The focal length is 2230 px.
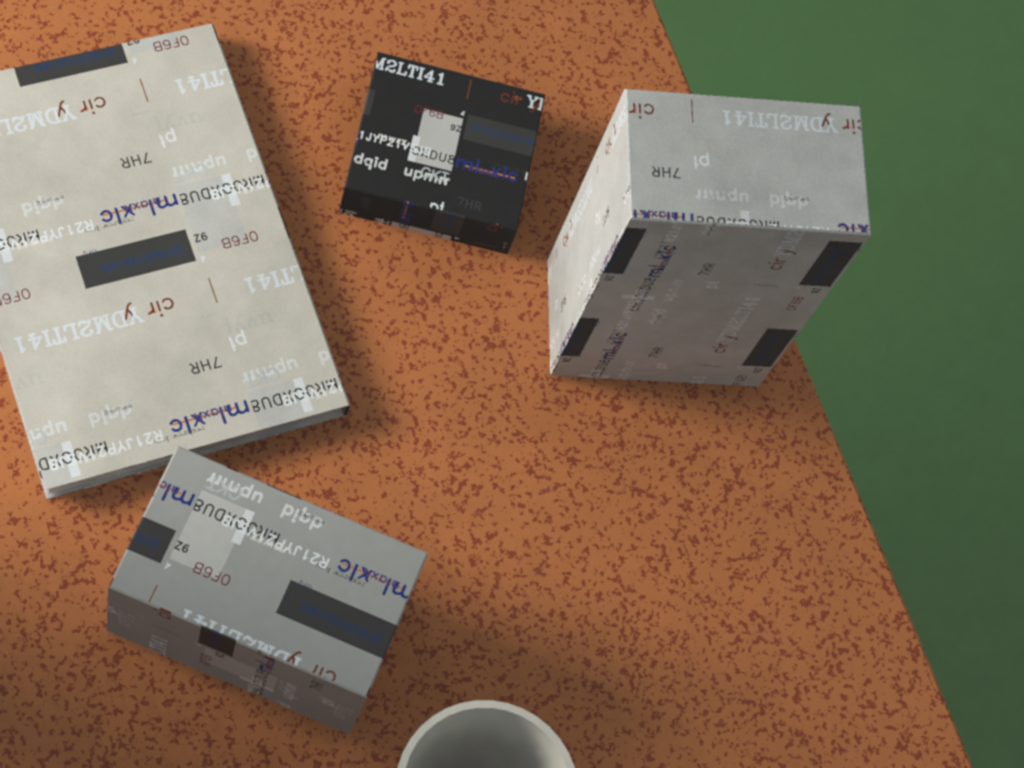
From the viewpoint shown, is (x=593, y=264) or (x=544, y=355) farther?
(x=544, y=355)

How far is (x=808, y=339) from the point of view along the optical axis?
2008mm

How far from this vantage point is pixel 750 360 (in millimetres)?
1056

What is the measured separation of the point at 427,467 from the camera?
3.417ft

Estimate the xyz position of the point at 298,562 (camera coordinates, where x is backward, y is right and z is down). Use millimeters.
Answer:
(-942, -90, 75)

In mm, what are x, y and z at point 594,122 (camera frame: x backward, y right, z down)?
(-1126, 42, -132)

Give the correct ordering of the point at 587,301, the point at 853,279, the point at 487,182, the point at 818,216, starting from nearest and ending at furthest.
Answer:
the point at 818,216, the point at 587,301, the point at 487,182, the point at 853,279

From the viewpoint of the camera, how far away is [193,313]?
103.5 centimetres

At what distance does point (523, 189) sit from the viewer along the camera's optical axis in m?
1.073

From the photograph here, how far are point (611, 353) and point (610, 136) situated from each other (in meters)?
0.125

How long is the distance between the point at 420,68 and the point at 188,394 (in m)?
0.201

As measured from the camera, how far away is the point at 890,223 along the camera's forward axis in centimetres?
206.9

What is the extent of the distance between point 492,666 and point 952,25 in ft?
4.335

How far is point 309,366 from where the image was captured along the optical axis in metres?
1.035

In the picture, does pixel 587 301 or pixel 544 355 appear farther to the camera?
pixel 544 355

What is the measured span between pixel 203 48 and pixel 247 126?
1.85 inches

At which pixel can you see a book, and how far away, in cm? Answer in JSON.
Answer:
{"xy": [147, 266], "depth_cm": 103.9}

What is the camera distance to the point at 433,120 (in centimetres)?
107.8
